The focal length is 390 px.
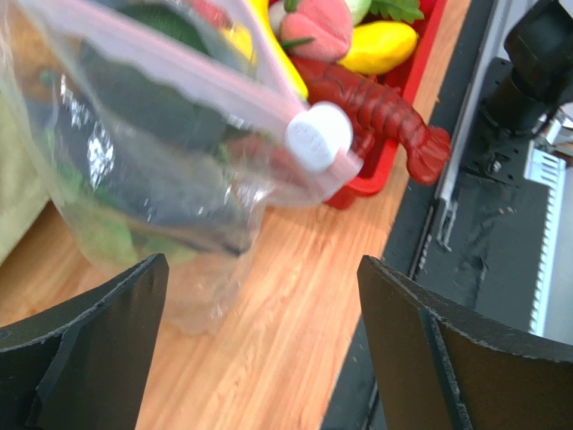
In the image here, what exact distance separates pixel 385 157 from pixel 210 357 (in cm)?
24.3

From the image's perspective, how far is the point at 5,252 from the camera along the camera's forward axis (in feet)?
0.996

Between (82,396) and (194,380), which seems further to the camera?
(194,380)

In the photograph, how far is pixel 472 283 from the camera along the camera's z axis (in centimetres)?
40.2

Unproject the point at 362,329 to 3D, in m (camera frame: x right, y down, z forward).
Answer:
(0.072, 0.111, 0.377)

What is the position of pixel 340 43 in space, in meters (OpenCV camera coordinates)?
(0.053, -0.170, 0.387)

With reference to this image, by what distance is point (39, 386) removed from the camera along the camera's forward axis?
0.062m

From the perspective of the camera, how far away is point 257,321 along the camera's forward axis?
0.366 meters

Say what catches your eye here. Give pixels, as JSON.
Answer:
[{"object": "slider", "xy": [317, 135]}, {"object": "avocado", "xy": [147, 98]}]

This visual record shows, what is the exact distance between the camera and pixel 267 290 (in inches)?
14.96

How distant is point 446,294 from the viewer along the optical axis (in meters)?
0.395

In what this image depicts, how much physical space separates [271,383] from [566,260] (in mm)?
336

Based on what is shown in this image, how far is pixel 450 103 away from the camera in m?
0.522

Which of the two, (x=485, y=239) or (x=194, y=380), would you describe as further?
(x=485, y=239)

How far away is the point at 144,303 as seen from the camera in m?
0.117

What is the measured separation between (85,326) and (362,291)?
98mm
